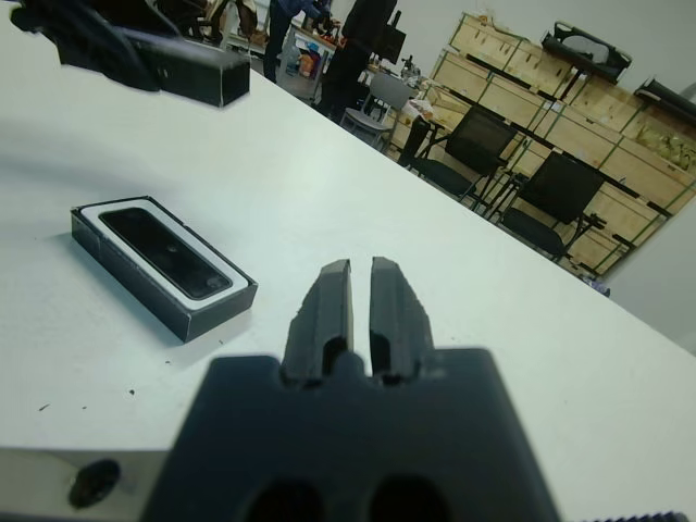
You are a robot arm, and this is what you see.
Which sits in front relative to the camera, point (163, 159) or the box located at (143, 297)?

The box located at (143, 297)

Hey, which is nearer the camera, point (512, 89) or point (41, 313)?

Point (41, 313)

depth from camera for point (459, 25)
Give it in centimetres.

296 cm

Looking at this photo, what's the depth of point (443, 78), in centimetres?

312 cm

